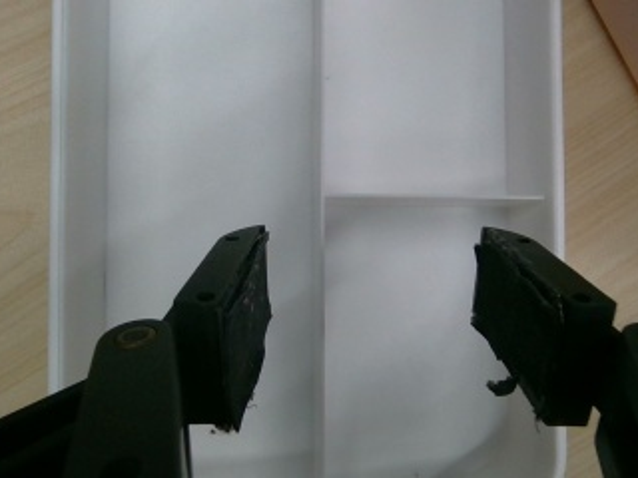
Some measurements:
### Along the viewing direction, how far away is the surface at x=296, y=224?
6.3 in

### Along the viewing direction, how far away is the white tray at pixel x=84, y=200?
6.0 in

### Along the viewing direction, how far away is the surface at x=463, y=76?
6.5 in

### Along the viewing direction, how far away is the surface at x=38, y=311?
6.0 in

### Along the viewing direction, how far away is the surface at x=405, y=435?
6.3 in

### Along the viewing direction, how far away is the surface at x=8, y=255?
5.9 in

